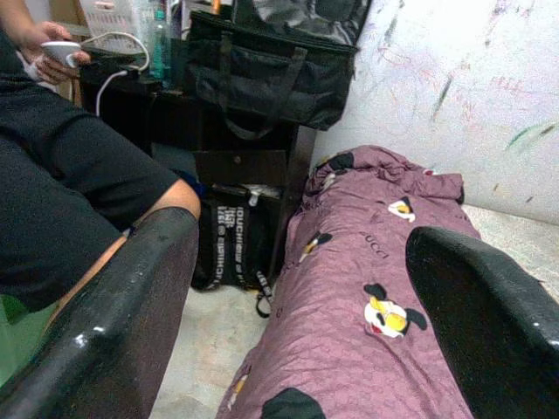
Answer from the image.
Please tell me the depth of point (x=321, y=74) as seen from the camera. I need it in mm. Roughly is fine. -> about 880 millimetres
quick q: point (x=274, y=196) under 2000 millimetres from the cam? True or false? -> true
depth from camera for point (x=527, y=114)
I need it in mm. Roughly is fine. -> about 1129 millimetres
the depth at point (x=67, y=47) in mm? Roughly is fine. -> about 656 millimetres
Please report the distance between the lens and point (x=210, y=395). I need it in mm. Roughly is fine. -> about 899 millimetres
